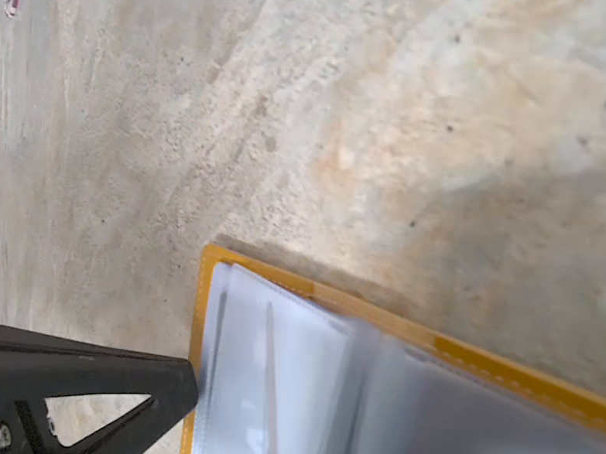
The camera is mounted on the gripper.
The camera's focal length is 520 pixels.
If I'm looking through this camera, how far away is the point at (404, 267), in centimeters?
Around 13.5 centimeters.
Depth reading at the point at (487, 449), in centimeters?
Around 11.4 centimeters.
In this image, is the point at (529, 196) over 8 centimeters away from the camera? Write 1 for yes and 0 for no.
1
